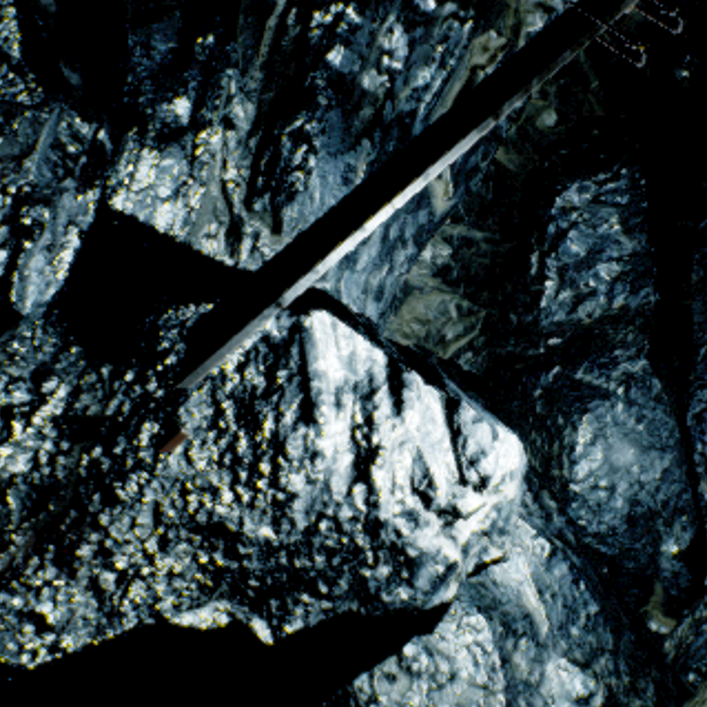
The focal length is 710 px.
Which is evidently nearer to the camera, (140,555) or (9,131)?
(9,131)

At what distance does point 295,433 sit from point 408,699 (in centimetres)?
436

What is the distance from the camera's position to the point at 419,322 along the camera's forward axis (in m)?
9.73

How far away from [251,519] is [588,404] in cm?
662

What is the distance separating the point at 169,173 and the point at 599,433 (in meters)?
7.03

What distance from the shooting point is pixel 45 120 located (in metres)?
2.38

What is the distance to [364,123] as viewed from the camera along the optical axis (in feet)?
18.7

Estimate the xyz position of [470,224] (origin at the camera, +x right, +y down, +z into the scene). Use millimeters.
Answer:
(1565, -1704, 9142)

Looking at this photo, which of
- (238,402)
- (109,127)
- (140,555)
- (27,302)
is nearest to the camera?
(27,302)

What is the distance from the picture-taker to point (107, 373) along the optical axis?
11.3 feet

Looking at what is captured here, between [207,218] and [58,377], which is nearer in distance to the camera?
[58,377]

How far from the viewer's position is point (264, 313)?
12.3ft

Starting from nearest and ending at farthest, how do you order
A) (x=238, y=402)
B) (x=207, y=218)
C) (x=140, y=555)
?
1. (x=140, y=555)
2. (x=238, y=402)
3. (x=207, y=218)

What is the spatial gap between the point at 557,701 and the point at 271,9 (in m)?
7.46

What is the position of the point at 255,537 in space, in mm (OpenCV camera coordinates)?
(-502, 1010, 4178)

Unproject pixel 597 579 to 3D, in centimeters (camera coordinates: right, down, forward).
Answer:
(323, 298, 907)

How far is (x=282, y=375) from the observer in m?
4.28

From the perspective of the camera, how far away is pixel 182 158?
15.0 feet

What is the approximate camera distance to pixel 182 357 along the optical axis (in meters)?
3.74

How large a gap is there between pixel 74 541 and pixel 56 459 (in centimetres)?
34

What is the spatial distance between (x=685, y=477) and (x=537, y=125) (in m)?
5.41

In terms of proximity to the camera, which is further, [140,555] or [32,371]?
[140,555]

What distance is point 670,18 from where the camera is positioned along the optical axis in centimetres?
864
